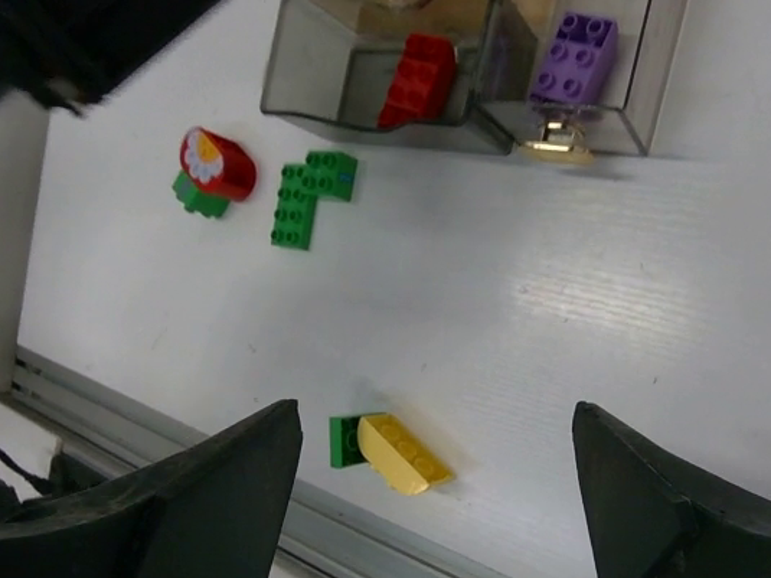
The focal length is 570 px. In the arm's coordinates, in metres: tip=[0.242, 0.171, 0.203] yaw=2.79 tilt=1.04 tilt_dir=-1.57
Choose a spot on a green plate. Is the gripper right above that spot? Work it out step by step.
Green plate: pixel (310, 196)
Spot straight below the gripper: (623, 399)
Error right in the image: about -0.222 m
Error up in the image: about 0.147 m
Image right, in the arm's axes = (cos(yaw), sin(yaw)) = (cos(2.79), sin(2.79)) = (-0.939, 0.344)
Image up, in the arm's axes = (-sin(yaw), cos(yaw)) = (-0.344, -0.939)
Move = error right * image right + error up * image up = -0.222 * (-0.939, 0.344) + 0.147 * (-0.344, -0.939) = (0.158, -0.214) m
Goal = tip + move = (0.242, 0.171) + (0.158, -0.214) = (0.400, -0.043) m
Distance to move = sqrt(0.158^2 + (-0.214)^2) = 0.266 m
Lined up (within 0.02 m)? 0.266 >= 0.02, so no
